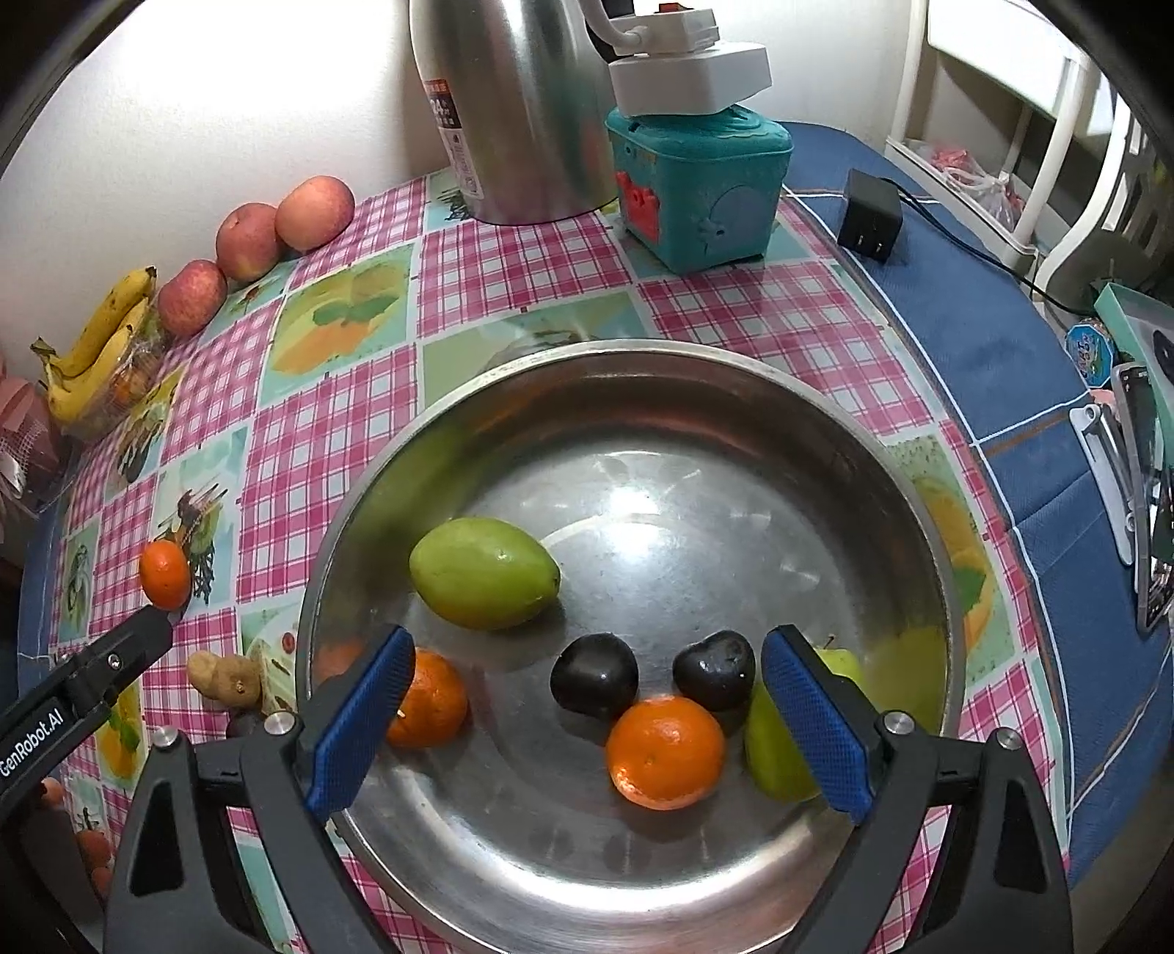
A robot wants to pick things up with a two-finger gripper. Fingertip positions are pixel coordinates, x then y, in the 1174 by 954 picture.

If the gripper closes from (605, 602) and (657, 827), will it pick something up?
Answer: Yes

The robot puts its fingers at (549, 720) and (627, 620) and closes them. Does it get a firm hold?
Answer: Yes

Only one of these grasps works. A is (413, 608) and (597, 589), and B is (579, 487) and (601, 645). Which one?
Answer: A

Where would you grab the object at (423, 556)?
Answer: [[487, 509], [511, 663]]

